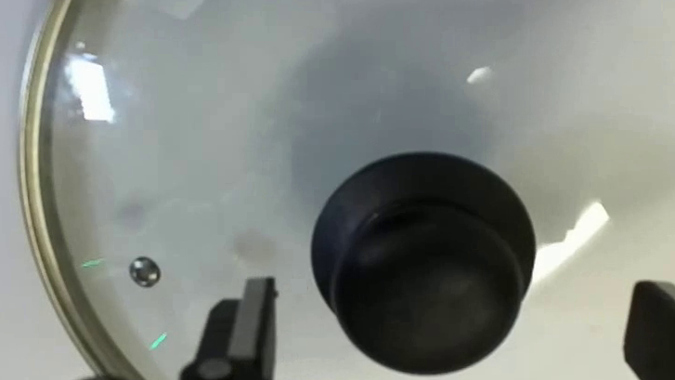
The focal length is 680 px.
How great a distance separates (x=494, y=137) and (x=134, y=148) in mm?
117

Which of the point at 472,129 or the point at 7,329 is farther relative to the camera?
the point at 7,329

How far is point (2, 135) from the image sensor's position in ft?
0.730

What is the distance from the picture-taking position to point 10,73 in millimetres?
215

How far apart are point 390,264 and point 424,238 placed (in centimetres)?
1.0

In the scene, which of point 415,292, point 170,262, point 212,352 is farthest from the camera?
point 170,262

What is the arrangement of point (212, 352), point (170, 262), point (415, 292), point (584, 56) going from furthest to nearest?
point (170, 262) > point (584, 56) > point (415, 292) > point (212, 352)

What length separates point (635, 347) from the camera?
0.528 ft

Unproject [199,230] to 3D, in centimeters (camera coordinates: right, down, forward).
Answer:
(-4.8, 1.4, 23.4)

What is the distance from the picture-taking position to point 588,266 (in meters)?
0.236

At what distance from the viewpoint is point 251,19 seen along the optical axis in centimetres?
20.8

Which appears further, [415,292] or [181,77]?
[181,77]

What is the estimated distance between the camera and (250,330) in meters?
0.131

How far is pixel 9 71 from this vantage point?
0.705 feet

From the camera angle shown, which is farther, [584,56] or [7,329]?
[7,329]

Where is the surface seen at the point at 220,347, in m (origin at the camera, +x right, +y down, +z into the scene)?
(-0.022, 0.030, 0.126)

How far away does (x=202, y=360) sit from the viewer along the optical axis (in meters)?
0.118

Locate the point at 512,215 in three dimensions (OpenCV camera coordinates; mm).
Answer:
(44, 6, 173)

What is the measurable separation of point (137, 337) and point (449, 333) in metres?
0.135

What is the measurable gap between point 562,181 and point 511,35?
0.051m

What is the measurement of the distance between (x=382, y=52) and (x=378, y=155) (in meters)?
0.033

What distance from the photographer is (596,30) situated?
206 mm

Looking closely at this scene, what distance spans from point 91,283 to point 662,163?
198 mm
